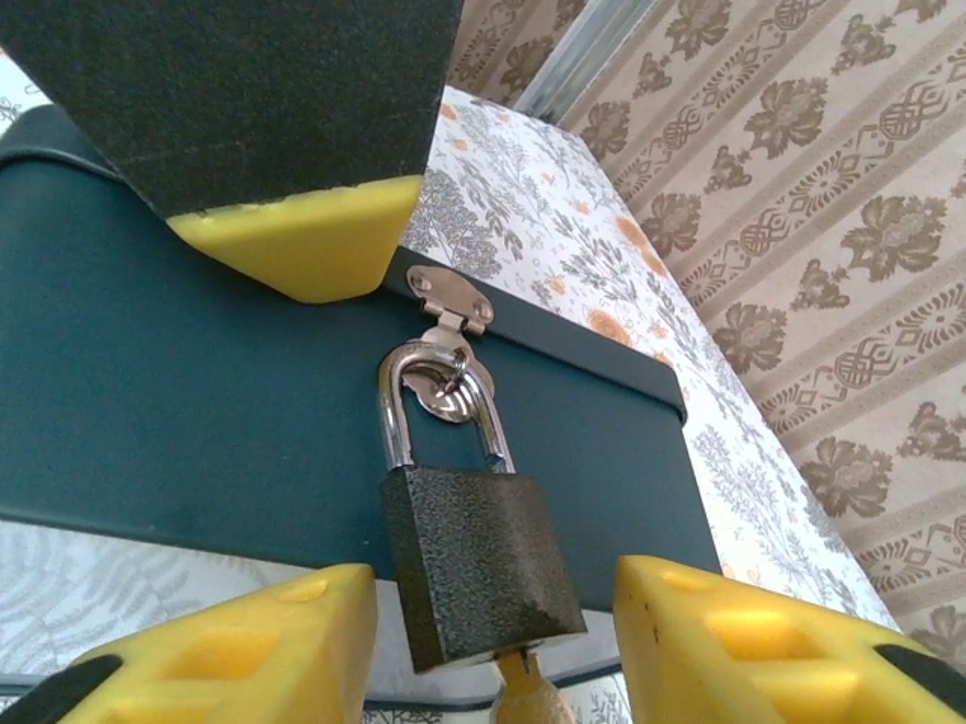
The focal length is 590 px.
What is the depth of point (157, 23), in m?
0.063
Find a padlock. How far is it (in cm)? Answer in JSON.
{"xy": [480, 572], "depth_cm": 8.4}
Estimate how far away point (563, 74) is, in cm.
65.9
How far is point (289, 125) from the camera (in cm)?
7.4
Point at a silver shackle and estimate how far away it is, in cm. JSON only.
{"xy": [427, 358], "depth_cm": 11.7}
